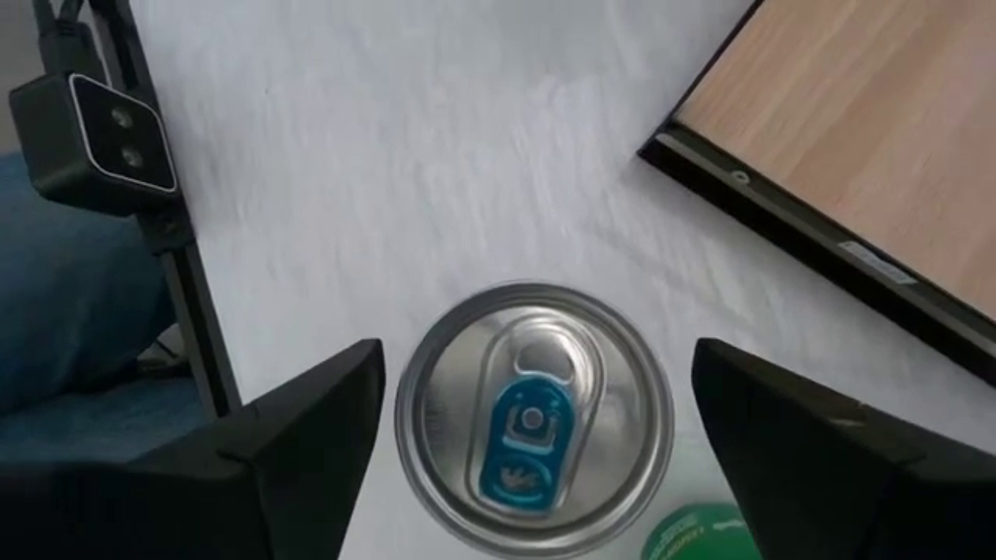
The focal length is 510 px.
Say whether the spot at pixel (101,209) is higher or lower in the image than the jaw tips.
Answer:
higher
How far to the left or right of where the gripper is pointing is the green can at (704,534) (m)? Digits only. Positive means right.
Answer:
0.069
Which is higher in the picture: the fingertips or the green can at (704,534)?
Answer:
the fingertips
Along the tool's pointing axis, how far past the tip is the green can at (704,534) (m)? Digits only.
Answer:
0.051
